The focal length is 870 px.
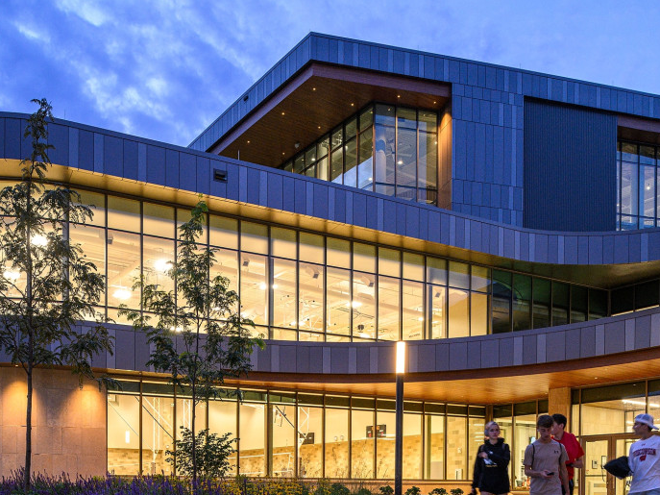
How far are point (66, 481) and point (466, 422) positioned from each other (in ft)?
77.8

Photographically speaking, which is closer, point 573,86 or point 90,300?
point 90,300

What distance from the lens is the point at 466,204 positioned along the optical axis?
35.8 m

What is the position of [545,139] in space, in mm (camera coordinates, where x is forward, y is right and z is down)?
(37861, 9313, -4664)

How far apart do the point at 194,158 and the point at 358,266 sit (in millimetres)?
8053

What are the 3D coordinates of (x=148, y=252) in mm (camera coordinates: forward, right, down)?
(26908, -5673, 149)

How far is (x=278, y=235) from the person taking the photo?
1174 inches

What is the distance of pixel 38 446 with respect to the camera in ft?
77.3

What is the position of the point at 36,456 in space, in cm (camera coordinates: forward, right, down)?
(2336, -797, 567)

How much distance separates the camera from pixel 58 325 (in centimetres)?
1382

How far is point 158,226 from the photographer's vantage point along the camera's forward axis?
89.0 ft

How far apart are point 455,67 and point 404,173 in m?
4.89

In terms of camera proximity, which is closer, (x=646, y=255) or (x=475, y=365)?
(x=475, y=365)

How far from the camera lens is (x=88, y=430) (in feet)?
80.8

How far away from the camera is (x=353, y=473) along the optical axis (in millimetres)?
30514

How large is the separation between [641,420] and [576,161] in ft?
93.9

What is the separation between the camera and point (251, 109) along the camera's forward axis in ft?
129

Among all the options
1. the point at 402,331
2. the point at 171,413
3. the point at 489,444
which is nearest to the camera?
the point at 489,444

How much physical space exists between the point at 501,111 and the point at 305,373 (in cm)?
1526

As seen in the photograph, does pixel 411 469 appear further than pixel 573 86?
No

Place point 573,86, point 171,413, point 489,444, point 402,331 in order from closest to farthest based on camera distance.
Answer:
point 489,444
point 171,413
point 402,331
point 573,86

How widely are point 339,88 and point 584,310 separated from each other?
1382 cm

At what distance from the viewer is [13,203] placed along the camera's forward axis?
13921mm
